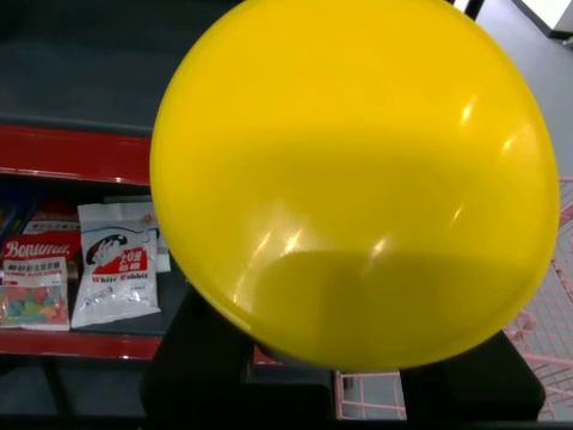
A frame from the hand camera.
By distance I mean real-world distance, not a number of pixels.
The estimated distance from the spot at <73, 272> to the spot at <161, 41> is 436 mm.
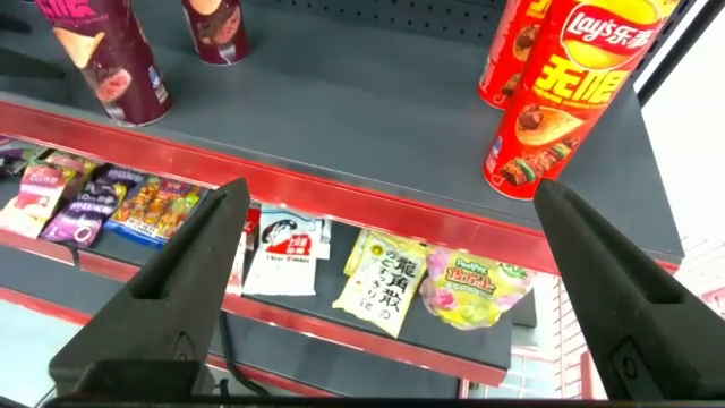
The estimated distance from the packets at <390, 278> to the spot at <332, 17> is 469 mm.
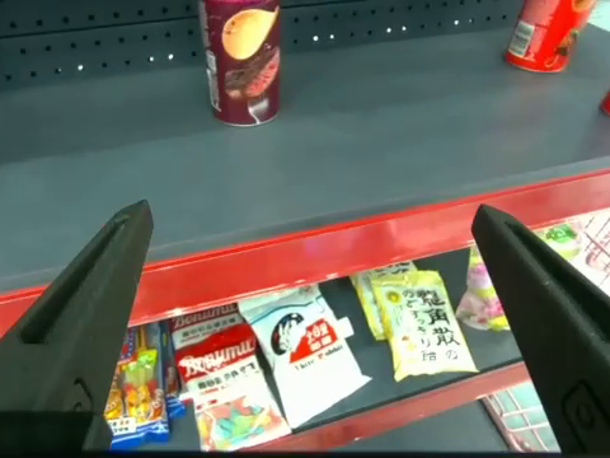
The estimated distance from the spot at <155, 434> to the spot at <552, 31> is 691 mm.
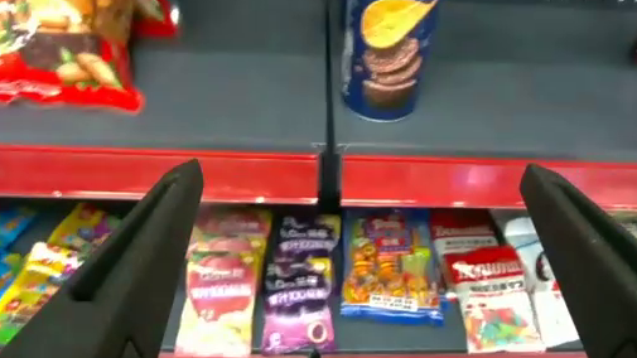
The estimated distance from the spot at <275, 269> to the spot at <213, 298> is 111 mm.
